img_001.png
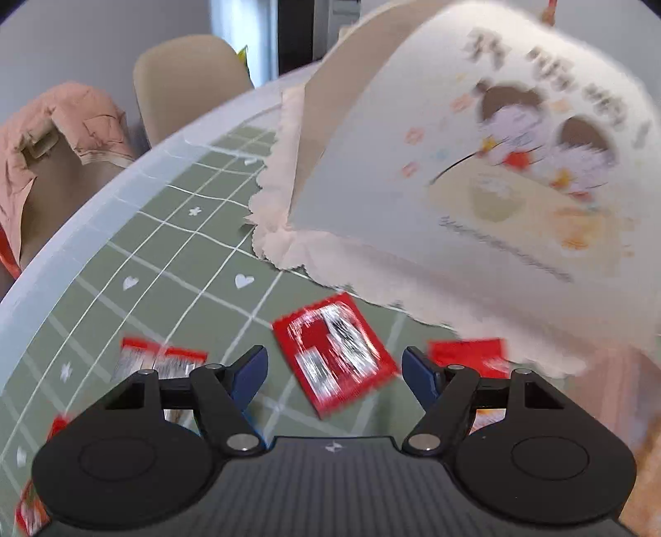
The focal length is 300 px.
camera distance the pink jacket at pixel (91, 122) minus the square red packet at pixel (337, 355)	40.2 cm.
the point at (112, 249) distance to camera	22.3 cm.
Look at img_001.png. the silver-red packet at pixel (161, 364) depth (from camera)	17.0 cm.
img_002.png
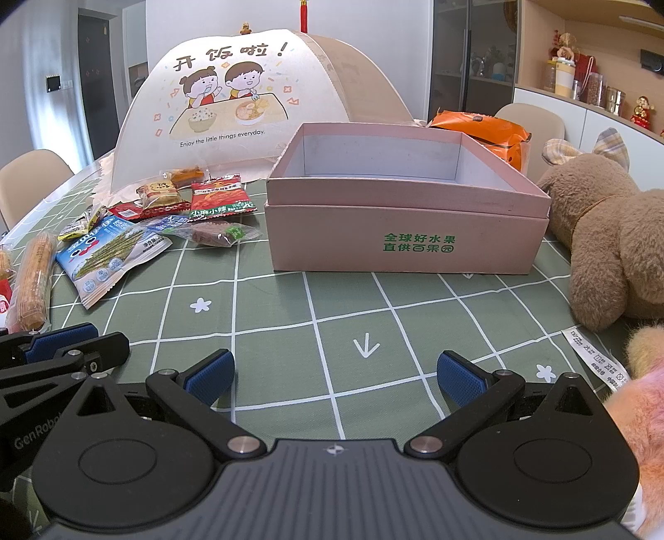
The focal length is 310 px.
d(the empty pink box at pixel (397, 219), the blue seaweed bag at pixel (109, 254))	22.8 cm.
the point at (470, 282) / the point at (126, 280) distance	26.3 cm.
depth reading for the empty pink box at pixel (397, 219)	19.0 cm.
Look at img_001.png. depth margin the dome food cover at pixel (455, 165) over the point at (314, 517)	15.4 cm.
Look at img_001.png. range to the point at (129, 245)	22.6 cm.
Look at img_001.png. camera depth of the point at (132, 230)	23.7 cm.
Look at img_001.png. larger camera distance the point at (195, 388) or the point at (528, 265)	The point at (528, 265).
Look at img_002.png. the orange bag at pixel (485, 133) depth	32.9 cm.
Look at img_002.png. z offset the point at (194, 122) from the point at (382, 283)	14.8 cm.
